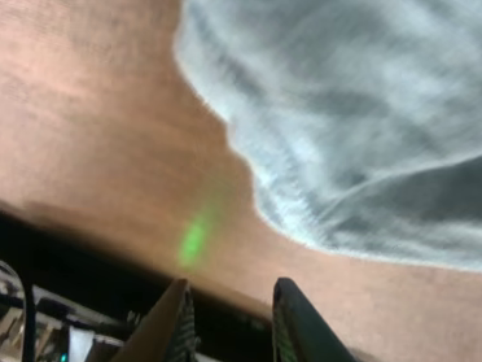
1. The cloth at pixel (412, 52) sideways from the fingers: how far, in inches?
Seen from the wrist camera, the cloth at pixel (412, 52) is offset from the fingertips by 1.4 in to the right.
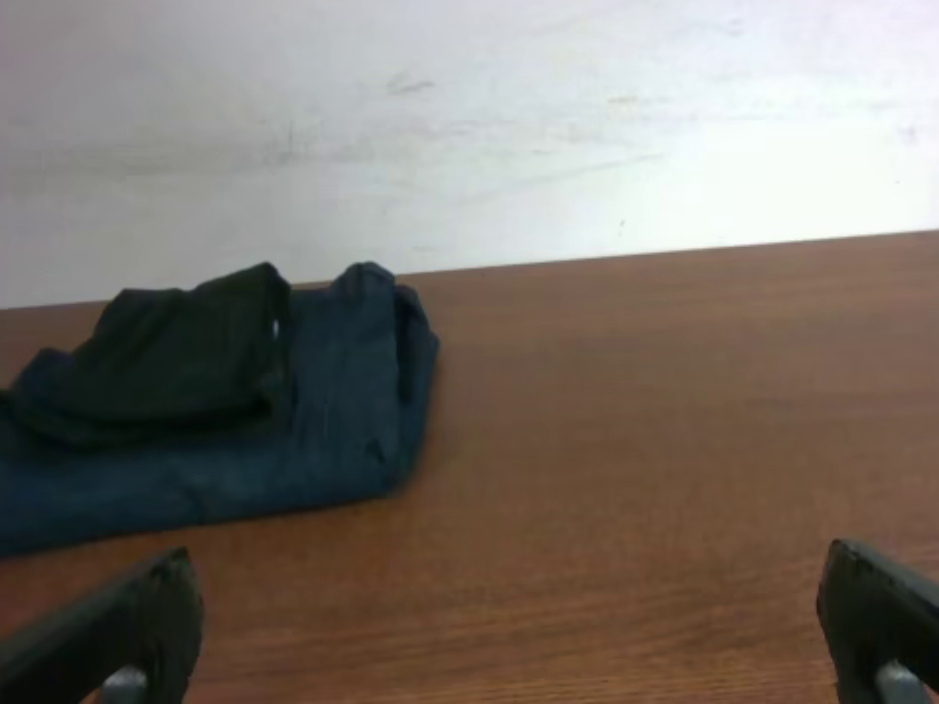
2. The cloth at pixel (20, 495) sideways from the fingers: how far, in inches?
Seen from the wrist camera, the cloth at pixel (20, 495) is offset from the fingertips by 9.9 in to the left.
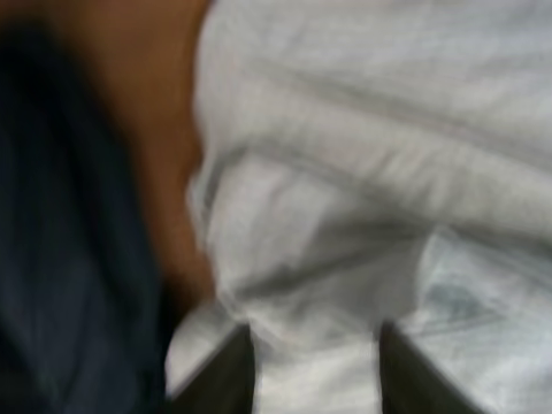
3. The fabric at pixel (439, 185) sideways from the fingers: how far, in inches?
Seen from the wrist camera, the fabric at pixel (439, 185) is offset from the fingertips by 2.3 in to the right.
